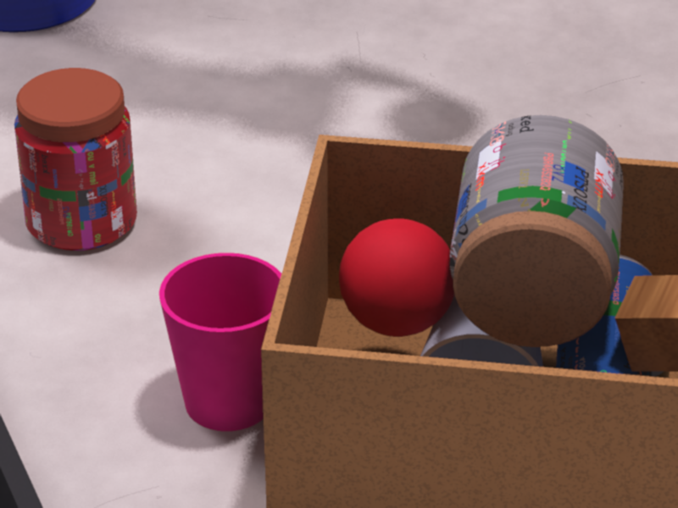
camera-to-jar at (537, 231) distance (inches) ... 42.3
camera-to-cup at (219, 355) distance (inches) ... 45.4
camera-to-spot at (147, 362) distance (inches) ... 49.1
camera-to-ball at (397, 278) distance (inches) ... 45.2
